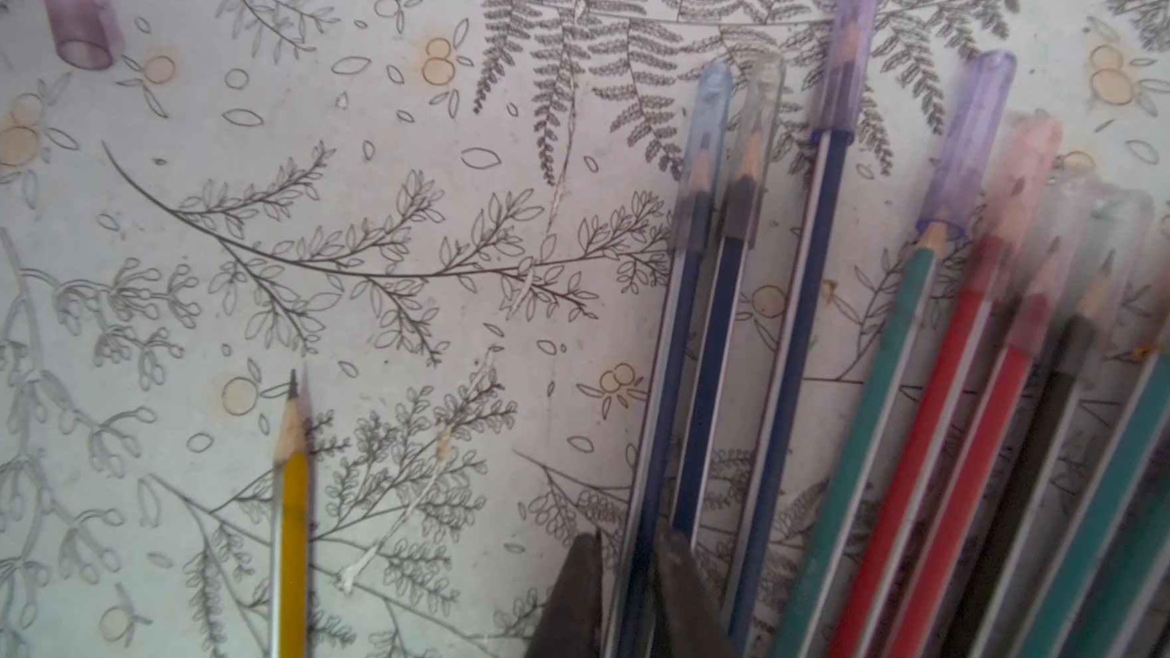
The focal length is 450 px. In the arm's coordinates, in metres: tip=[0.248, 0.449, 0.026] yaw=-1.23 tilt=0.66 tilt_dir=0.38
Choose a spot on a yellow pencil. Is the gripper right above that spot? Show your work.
Yellow pencil: at (289, 555)
Spot straight below the gripper: (629, 552)
Offset right in the picture: about -0.080 m
Offset up in the picture: about -0.001 m
Picture right, in the arm's axes = (cos(yaw), sin(yaw)) = (cos(-1.23), sin(-1.23)) = (0.334, -0.942)
Picture up, in the arm's axes = (-sin(yaw), cos(yaw)) = (0.942, 0.334)
Move = offset right * picture right + offset up * picture up = -0.080 * (0.334, -0.942) + (-0.001) * (0.942, 0.334) = (-0.028, 0.075) m
New position = tip + move = (0.248, 0.449) + (-0.028, 0.075) = (0.220, 0.524) m
Length of the move = sqrt((-0.028)^2 + 0.075^2) = 0.080 m
Lined up (within 0.02 m)? 0.080 >= 0.02, so no
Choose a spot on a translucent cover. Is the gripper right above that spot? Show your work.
Translucent cover: at (969, 144)
Spot straight below the gripper: (629, 552)
Offset right in the picture: about 0.084 m
Offset up in the picture: about 0.091 m
Picture right, in the arm's axes = (cos(yaw), sin(yaw)) = (cos(-1.23), sin(-1.23)) = (0.334, -0.942)
Picture up, in the arm's axes = (-sin(yaw), cos(yaw)) = (0.942, 0.334)
Move = offset right * picture right + offset up * picture up = 0.084 * (0.334, -0.942) + 0.091 * (0.942, 0.334) = (0.114, -0.049) m
New position = tip + move = (0.248, 0.449) + (0.114, -0.049) = (0.362, 0.400) m
Length of the move = sqrt(0.114^2 + (-0.049)^2) = 0.124 m
Lined up (within 0.02 m)? 0.124 >= 0.02, so no
